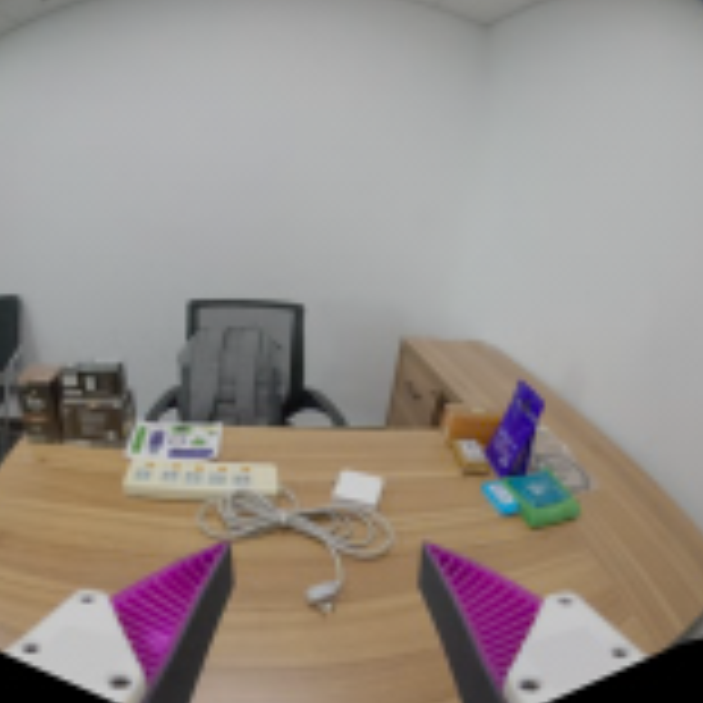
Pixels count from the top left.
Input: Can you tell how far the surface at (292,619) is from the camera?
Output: 41.4 cm
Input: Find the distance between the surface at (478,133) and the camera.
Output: 179.3 cm
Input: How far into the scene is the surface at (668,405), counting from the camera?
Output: 87.3 cm
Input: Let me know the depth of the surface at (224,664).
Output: 32.9 cm
